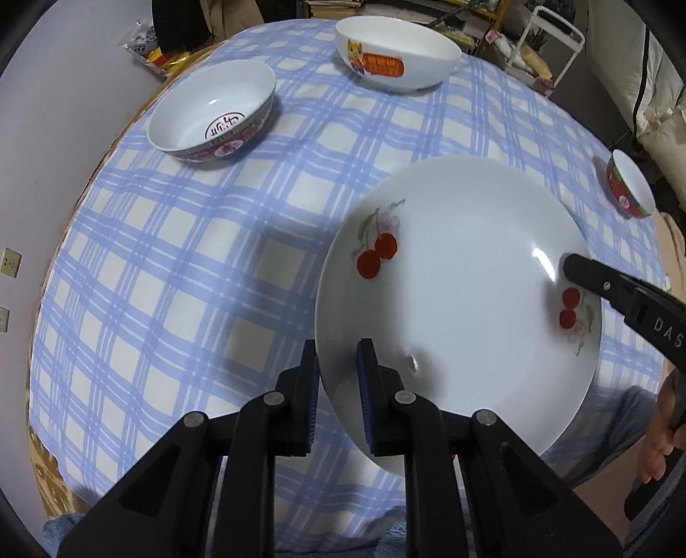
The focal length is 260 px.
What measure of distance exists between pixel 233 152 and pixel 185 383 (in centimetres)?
17.4

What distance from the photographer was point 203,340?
155mm

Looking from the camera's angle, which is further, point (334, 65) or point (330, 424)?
point (334, 65)

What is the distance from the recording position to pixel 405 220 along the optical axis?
144 mm

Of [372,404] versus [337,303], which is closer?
[372,404]

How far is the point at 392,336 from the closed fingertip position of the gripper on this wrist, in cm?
3.0

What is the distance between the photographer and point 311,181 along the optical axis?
187 millimetres

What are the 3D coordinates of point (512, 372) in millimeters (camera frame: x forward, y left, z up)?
(144, -118, -64)

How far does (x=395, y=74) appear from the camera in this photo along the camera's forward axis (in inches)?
7.35

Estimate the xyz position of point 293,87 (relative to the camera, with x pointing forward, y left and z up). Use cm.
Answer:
(21.4, 4.7, 19.4)

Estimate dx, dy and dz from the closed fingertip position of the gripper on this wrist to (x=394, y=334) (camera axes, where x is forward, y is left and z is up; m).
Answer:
(0.009, -0.030, 0.004)

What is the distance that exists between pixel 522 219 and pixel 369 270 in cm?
11.4

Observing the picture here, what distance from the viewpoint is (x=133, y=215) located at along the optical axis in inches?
7.10

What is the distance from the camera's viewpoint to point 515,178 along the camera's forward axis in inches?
5.10

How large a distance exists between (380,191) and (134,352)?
20.4 centimetres

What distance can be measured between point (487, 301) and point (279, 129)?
0.691 ft

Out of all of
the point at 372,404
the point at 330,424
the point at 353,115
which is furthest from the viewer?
the point at 353,115

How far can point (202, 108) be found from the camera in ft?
0.614

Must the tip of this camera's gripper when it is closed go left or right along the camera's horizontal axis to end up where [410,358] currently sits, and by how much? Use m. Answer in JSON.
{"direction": "right", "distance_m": 0.040}

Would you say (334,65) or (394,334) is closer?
(394,334)

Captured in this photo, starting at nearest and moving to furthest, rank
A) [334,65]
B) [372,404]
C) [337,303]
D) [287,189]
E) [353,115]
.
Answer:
1. [372,404]
2. [337,303]
3. [287,189]
4. [353,115]
5. [334,65]

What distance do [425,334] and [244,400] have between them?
0.395 feet

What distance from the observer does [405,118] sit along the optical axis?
209 mm

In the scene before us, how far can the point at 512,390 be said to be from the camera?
0.139m

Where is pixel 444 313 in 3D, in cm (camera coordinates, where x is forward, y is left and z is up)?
(15.1, -6.4, -2.1)

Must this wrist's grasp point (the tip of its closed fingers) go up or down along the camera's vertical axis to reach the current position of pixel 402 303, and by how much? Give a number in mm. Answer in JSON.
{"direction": "up", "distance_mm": 21}

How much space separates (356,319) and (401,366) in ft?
0.125
